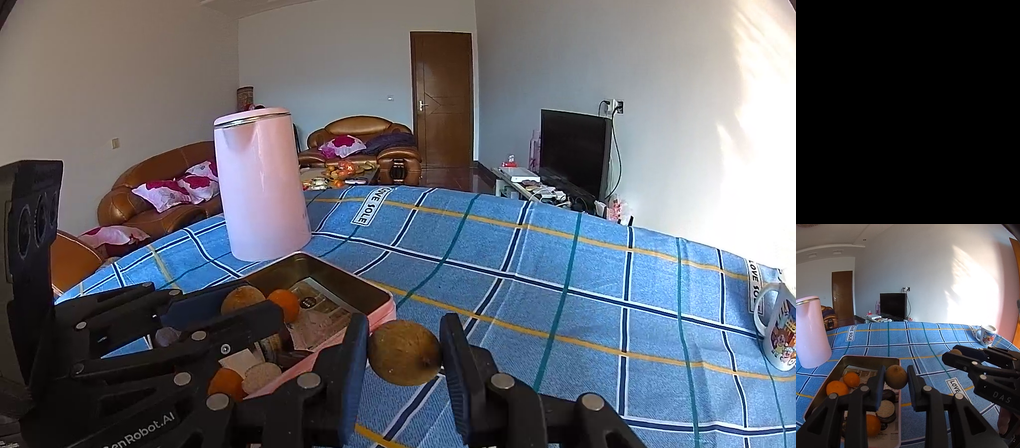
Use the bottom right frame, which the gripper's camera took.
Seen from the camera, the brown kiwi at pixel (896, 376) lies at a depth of 10 cm.
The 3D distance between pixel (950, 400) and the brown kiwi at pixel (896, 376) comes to 6 cm.
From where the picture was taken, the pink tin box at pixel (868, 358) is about 24 cm away.
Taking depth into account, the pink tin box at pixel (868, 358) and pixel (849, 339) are 19 cm apart.
